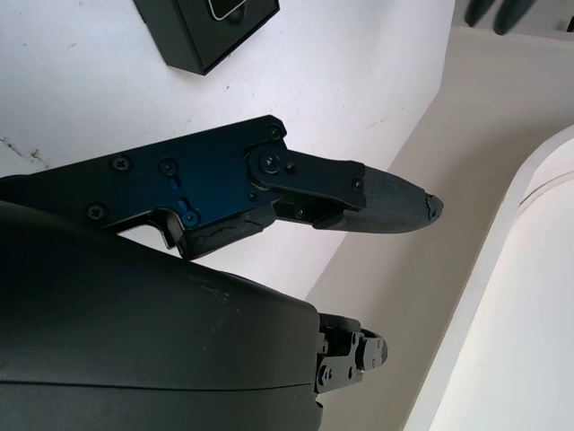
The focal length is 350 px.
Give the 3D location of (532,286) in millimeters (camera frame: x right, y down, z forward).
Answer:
(568, 169, 835)

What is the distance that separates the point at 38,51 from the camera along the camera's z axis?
0.586 ft

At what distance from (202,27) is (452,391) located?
2.704ft

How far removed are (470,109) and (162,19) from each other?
1229mm

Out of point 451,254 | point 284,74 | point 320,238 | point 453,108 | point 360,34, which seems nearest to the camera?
point 284,74

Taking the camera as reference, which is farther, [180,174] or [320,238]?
[320,238]

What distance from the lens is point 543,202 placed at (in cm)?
93.5

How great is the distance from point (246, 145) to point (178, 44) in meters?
0.162

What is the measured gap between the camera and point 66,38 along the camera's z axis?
0.187 m

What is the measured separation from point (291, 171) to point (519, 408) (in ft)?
2.973

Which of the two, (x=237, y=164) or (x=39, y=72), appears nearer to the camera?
(x=237, y=164)

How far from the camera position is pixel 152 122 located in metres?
0.250

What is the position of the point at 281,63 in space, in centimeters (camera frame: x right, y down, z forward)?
(-1.3, -15.0, 34.5)

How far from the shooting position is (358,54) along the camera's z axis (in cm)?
47.4

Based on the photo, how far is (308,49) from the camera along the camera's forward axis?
14.67 inches

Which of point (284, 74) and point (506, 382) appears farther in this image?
point (506, 382)

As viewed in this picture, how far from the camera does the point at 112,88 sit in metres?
0.217

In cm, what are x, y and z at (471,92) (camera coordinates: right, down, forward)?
(61.6, -42.9, 121.9)

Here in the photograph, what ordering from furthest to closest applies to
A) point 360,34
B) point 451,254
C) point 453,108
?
point 453,108 → point 451,254 → point 360,34

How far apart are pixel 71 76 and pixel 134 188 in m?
0.167

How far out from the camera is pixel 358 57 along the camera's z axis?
0.479 meters

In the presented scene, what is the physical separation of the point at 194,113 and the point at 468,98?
3.942 ft

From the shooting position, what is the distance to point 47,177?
68mm
